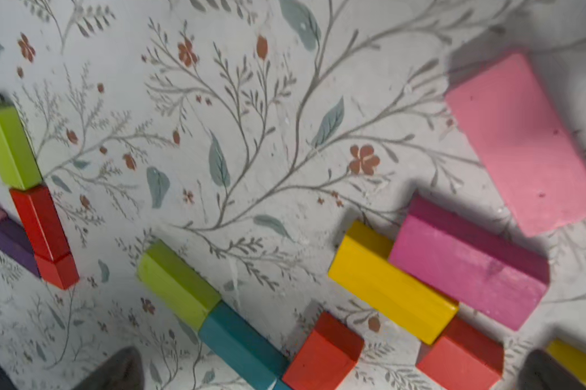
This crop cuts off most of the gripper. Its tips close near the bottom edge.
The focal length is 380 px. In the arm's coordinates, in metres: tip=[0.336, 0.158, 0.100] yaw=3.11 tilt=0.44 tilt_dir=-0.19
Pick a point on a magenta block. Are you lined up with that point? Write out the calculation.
Magenta block: pixel (444, 250)
Where the gripper would land: (418, 208)
Gap right in the image ~ 0.013 m
Gap up in the image ~ -0.015 m
Image right, in the arm's axes = (cos(yaw), sin(yaw)) = (cos(3.11), sin(3.11)) = (-1.000, 0.032)
Image up, in the arm's axes = (-sin(yaw), cos(yaw)) = (-0.032, -1.000)
Move = gap right * image right + gap up * image up = 0.013 * (-1.000, 0.032) + (-0.015) * (-0.032, -1.000) = (-0.013, 0.015) m
Target = tip + move = (0.336, 0.158) + (-0.013, 0.015) = (0.323, 0.173) m
Distance to move = sqrt((-0.013)**2 + 0.015**2) = 0.01985 m
Lined up (within 0.02 m)? 0.01985 < 0.02, so yes
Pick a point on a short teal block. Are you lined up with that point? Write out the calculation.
Short teal block: pixel (229, 335)
Where the gripper would land: (418, 208)
Gap right in the image ~ -0.116 m
Gap up in the image ~ -0.121 m
Image right, in the arm's axes = (cos(yaw), sin(yaw)) = (cos(3.11), sin(3.11)) = (-1.000, 0.032)
Image up, in the arm's axes = (-sin(yaw), cos(yaw)) = (-0.032, -1.000)
Move = gap right * image right + gap up * image up = -0.116 * (-1.000, 0.032) + (-0.121) * (-0.032, -1.000) = (0.120, 0.117) m
Target = tip + move = (0.336, 0.158) + (0.120, 0.117) = (0.456, 0.275) m
Distance to move = sqrt(0.120**2 + 0.117**2) = 0.168 m
Lined up (within 0.02 m)? 0.168 >= 0.02, so no
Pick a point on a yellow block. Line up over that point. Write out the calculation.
Yellow block: pixel (361, 269)
Where the gripper would land: (418, 208)
Gap right in the image ~ -0.025 m
Gap up in the image ~ -0.037 m
Image right, in the arm's axes = (cos(yaw), sin(yaw)) = (cos(3.11), sin(3.11)) = (-1.000, 0.032)
Image up, in the arm's axes = (-sin(yaw), cos(yaw)) = (-0.032, -1.000)
Move = gap right * image right + gap up * image up = -0.025 * (-1.000, 0.032) + (-0.037) * (-0.032, -1.000) = (0.026, 0.036) m
Target = tip + move = (0.336, 0.158) + (0.026, 0.036) = (0.362, 0.194) m
Distance to move = sqrt(0.026**2 + 0.036**2) = 0.044 m
Lined up before moving (within 0.02 m)? 0.044 >= 0.02, so no
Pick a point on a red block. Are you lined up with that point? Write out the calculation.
Red block: pixel (323, 363)
Where the gripper would land: (418, 208)
Gap right in the image ~ -0.047 m
Gap up in the image ~ -0.110 m
Image right, in the arm's axes = (cos(yaw), sin(yaw)) = (cos(3.11), sin(3.11)) = (-1.000, 0.032)
Image up, in the arm's axes = (-sin(yaw), cos(yaw)) = (-0.032, -1.000)
Move = gap right * image right + gap up * image up = -0.047 * (-1.000, 0.032) + (-0.110) * (-0.032, -1.000) = (0.051, 0.108) m
Target = tip + move = (0.336, 0.158) + (0.051, 0.108) = (0.387, 0.266) m
Distance to move = sqrt(0.051**2 + 0.108**2) = 0.119 m
Lined up (within 0.02 m)? 0.119 >= 0.02, so no
